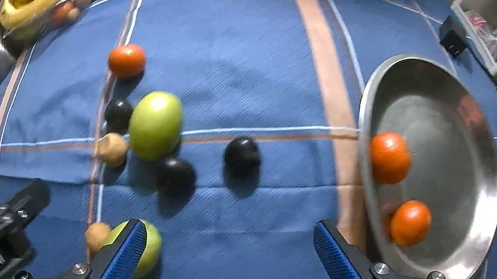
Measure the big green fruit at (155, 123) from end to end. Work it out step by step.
True size ≈ 5.0 cm
Opposite edges: (155, 91), (155, 160)
Apparent size = 160 - 91 = 69 px
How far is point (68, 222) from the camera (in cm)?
16.4
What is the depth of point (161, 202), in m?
0.165
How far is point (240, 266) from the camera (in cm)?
15.0
